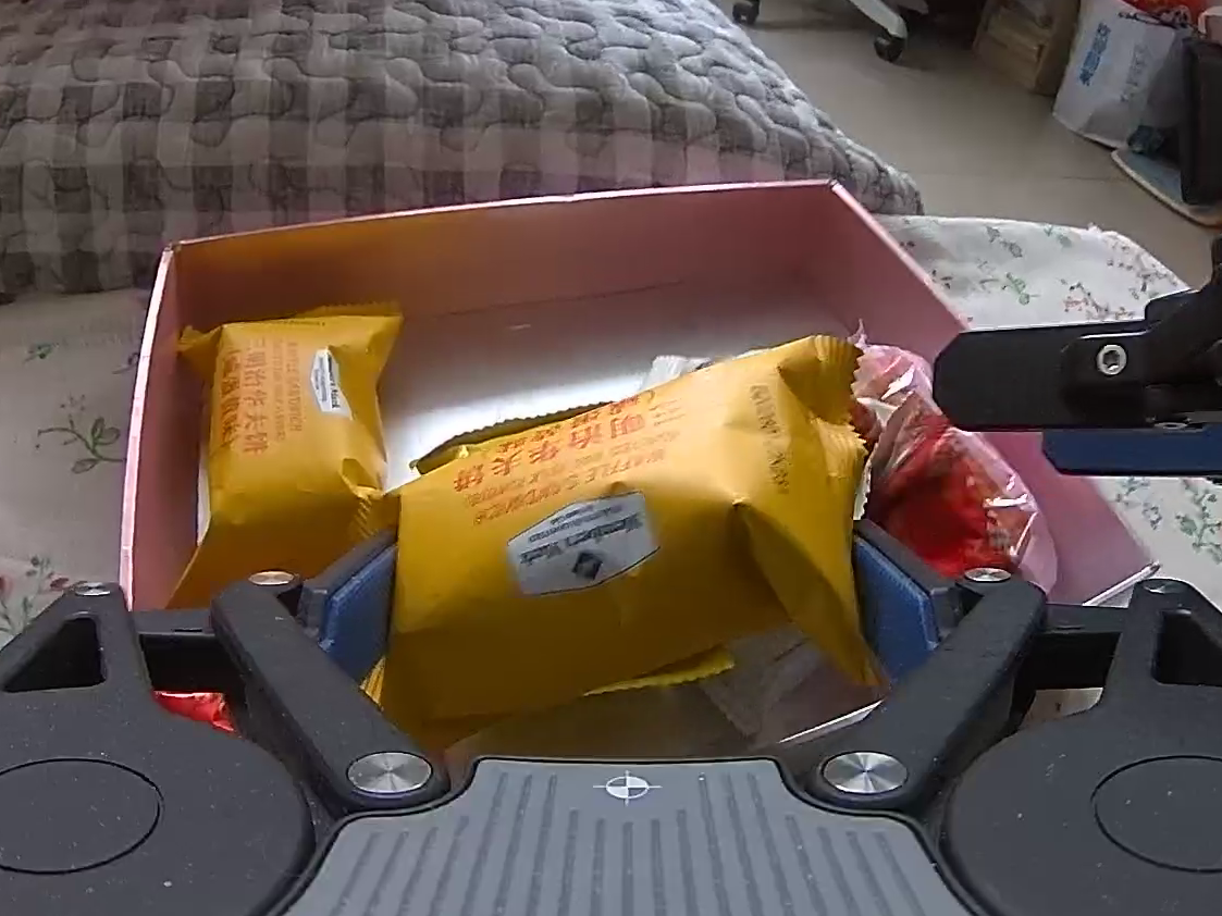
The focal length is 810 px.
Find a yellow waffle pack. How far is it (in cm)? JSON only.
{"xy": [629, 525], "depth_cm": 11.7}
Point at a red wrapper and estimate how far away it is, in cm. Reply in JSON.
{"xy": [945, 482], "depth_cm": 18.8}
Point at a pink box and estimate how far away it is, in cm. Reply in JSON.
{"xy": [509, 243], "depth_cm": 27.5}
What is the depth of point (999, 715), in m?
0.075
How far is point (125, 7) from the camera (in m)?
0.301
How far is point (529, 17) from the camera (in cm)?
33.6
